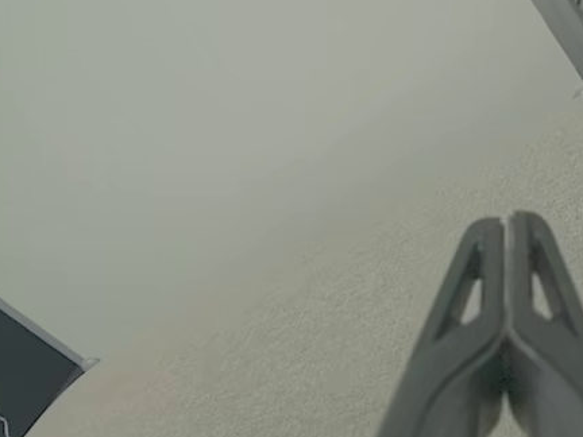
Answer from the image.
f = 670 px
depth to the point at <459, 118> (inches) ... 31.2
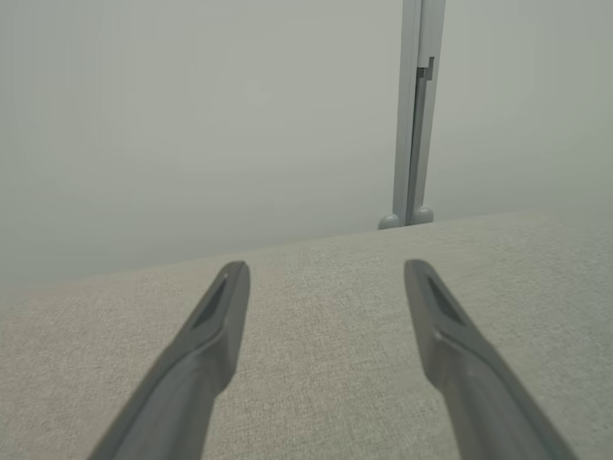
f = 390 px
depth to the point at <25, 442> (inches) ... 8.2
